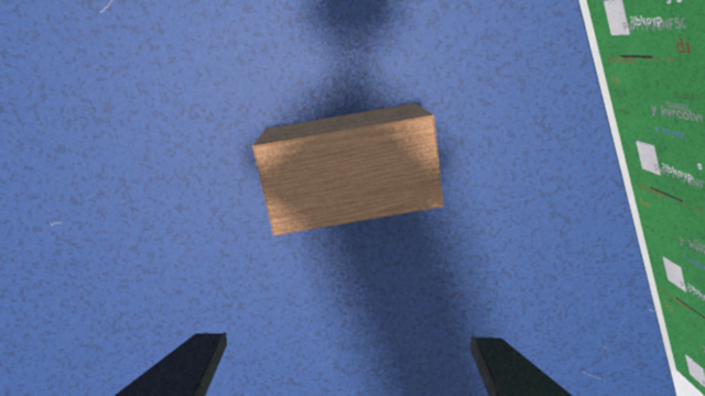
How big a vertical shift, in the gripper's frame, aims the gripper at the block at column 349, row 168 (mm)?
up by 13
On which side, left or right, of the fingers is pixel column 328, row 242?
left
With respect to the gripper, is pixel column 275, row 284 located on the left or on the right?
left
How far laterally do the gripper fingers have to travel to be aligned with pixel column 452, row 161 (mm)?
right by 67
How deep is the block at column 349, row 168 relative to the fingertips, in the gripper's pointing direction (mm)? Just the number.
137
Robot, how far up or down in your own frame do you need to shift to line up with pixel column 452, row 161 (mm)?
up by 3
